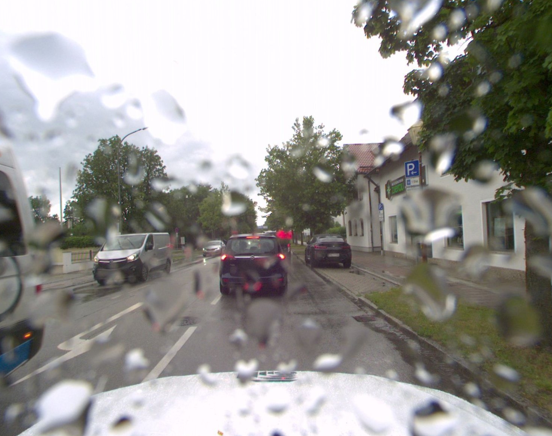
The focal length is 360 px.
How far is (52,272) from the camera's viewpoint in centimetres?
361

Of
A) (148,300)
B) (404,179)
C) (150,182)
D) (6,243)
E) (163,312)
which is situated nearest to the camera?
(6,243)

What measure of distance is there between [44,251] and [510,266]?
1184 centimetres

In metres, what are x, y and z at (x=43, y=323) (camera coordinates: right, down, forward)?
(-2.21, 0.99, 3.32)

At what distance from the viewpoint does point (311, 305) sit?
7976mm

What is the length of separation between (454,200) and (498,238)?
7.99ft

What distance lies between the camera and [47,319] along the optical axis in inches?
137

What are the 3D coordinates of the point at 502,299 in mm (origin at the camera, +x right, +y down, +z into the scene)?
(6829, 2445, 11240)

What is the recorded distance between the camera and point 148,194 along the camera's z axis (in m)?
33.0

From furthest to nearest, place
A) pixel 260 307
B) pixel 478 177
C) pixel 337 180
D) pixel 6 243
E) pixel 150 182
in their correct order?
pixel 150 182 → pixel 337 180 → pixel 260 307 → pixel 478 177 → pixel 6 243

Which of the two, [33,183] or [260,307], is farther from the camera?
[260,307]

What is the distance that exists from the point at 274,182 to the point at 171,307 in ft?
76.3

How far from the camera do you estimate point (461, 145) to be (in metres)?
5.57

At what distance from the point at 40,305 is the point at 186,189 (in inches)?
2855

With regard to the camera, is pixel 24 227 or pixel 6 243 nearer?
pixel 6 243

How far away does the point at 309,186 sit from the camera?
1188 inches

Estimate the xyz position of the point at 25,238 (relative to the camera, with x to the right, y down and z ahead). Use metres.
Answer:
(-2.22, 0.18, 3.13)

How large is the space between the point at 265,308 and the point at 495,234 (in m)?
8.72

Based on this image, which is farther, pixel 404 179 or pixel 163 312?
pixel 404 179

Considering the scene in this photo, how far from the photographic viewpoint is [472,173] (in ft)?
19.9

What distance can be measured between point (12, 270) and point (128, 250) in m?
11.8

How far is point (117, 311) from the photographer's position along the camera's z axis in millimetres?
7676

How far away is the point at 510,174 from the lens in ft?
17.4
